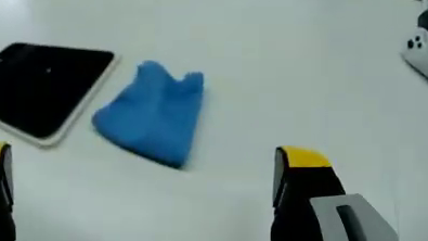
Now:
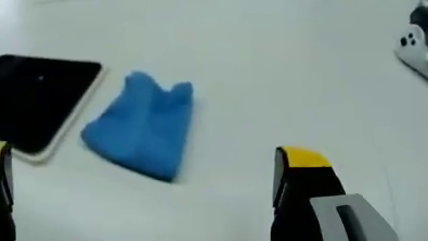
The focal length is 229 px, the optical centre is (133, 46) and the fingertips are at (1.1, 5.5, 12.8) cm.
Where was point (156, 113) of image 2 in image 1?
[168, 101]
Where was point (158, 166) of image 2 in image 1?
[168, 152]
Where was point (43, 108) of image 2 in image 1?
[54, 94]
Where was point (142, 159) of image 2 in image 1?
[152, 145]
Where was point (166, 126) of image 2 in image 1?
[177, 113]
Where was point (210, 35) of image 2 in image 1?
[221, 29]
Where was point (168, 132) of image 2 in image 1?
[179, 120]
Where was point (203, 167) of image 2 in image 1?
[211, 156]
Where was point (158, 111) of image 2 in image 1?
[170, 98]
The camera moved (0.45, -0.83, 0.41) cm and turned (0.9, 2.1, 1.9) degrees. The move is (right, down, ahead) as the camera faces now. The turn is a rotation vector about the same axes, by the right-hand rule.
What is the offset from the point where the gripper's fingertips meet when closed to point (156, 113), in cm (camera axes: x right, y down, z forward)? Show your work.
Match in image 1: (168, 101)
Lens distortion: small
Corrected for the turn = (168, 101) rotated by (-0.9, -2.1, -1.9) degrees = (161, 103)
Parallax in y = 103 - 113 = -10 px
Pixels from centre = 103 - 46 = 57 px
Depth = (focal length × move down - pixels from centre × move ahead) / parallax = (229 × (-0.83) - 57 × 0.41) / (-10) = (-190.07 - 23.37) / (-10) = -213.44 / (-10) = 21.3 cm
Right of the camera ≈ 2.3 cm
Down from the camera ≈ 6.4 cm
From the fingertips = (right, down, depth) - fingertips = (2.3, 6.4, 21.3) - (1.1, 5.5, 12.8) = (1.2, 0.9, 8.5) cm
Between the fingers? no
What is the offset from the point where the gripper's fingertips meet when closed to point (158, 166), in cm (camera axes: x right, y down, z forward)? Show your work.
Match in image 1: (168, 152)
Lens distortion: too large to triangulate
Estimated depth ≈ 15.7 cm
Right of the camera ≈ 1.9 cm
Down from the camera ≈ 9.1 cm
From the fingertips = (right, down, depth) - fingertips = (1.9, 9.1, 15.7) - (1.1, 5.5, 12.8) = (0.8, 3.6, 2.9) cm
Between the fingers? no
